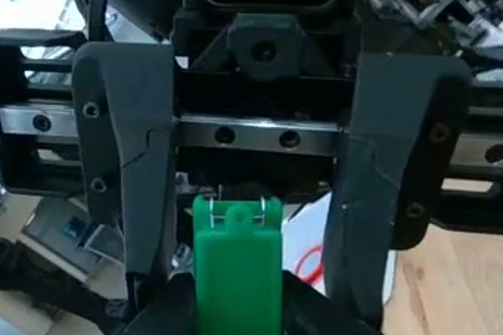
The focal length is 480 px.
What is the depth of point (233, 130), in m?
0.141
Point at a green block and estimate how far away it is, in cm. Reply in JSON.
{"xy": [238, 236], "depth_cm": 9.0}
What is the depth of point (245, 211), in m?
0.092
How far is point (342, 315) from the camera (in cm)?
8.2
